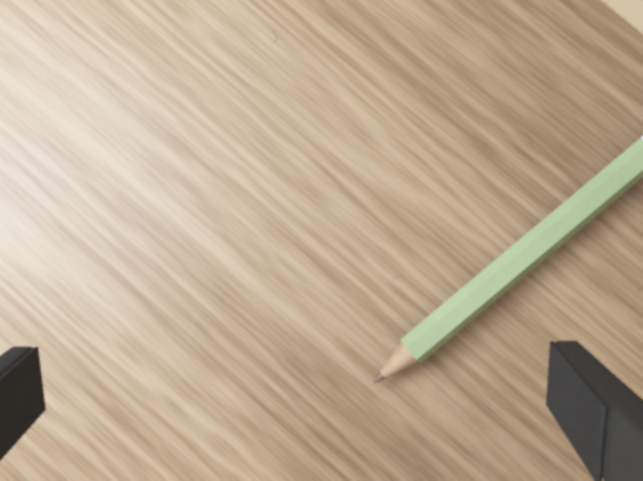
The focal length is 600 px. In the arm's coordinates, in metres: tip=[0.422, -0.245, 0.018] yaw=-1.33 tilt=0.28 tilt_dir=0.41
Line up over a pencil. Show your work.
Pencil: at (538, 243)
Going straight down, the gripper lands at: (322, 327)
Error right in the image ~ 0.071 m
Error up in the image ~ 0.028 m
Image right, in the arm's axes = (cos(yaw), sin(yaw)) = (cos(-1.33), sin(-1.33)) = (0.238, -0.971)
Image up, in the arm's axes = (-sin(yaw), cos(yaw)) = (0.971, 0.238)
Move = error right * image right + error up * image up = 0.071 * (0.238, -0.971) + 0.028 * (0.971, 0.238) = (0.044, -0.062) m
Target = tip + move = (0.422, -0.245) + (0.044, -0.062) = (0.466, -0.307) m
Length of the move = sqrt(0.044**2 + (-0.062)**2) = 0.076 m
Already lined up (within 0.02 m)? 0.076 >= 0.02, so no
